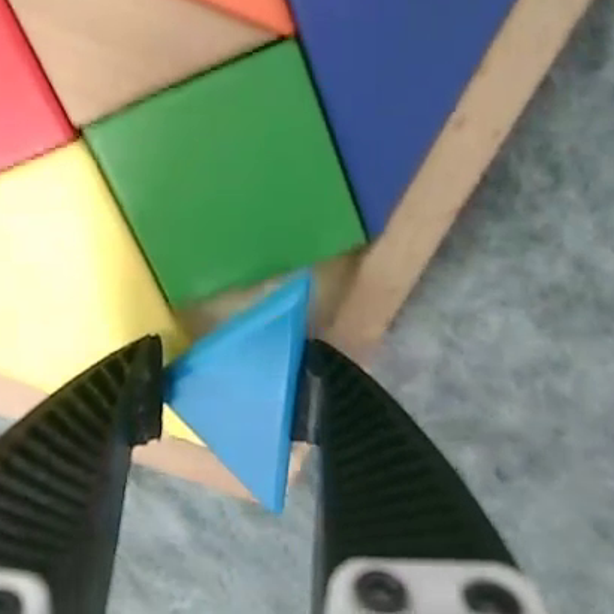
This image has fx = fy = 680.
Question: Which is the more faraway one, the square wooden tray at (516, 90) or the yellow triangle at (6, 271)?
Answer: The yellow triangle.

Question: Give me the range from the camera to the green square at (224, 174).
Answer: 5 inches.

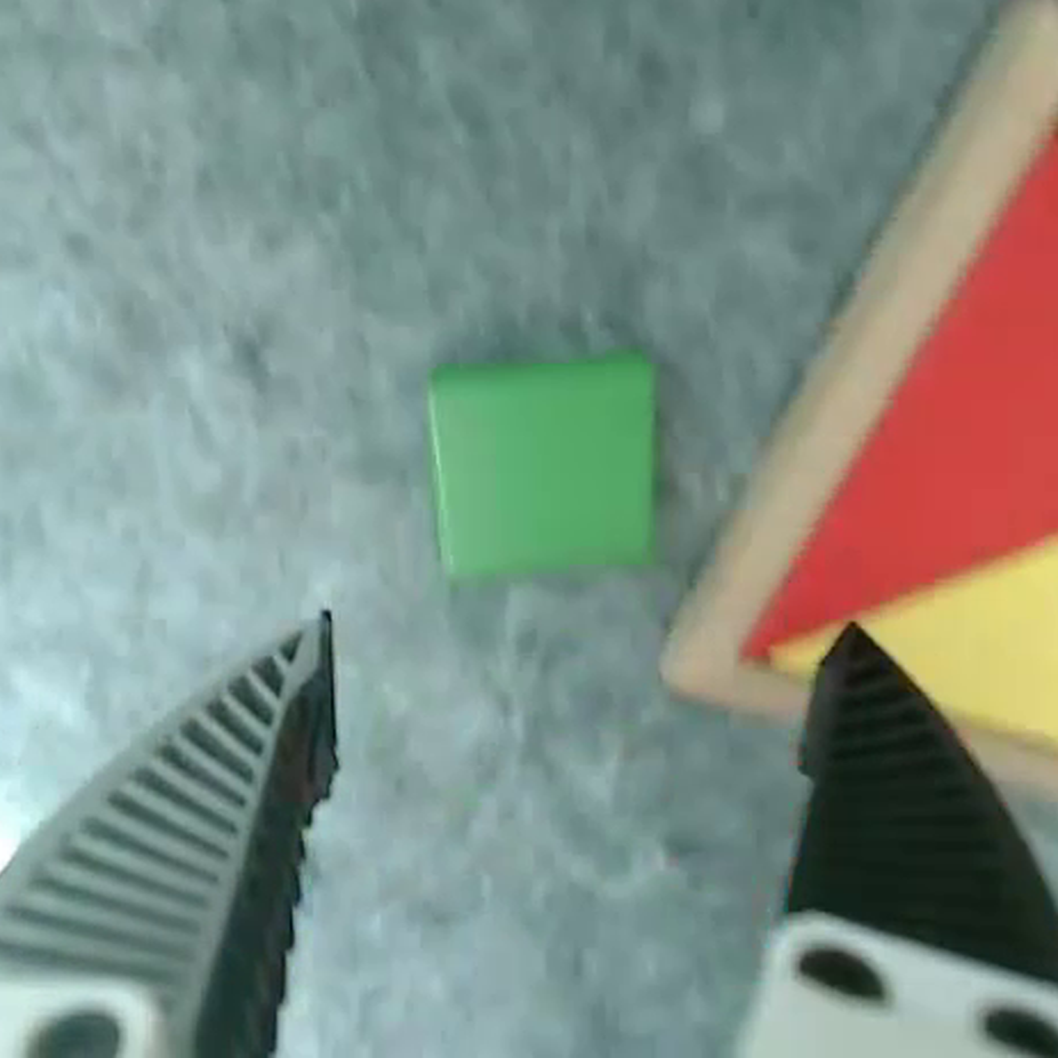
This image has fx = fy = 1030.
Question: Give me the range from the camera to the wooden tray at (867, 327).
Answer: 6 inches.

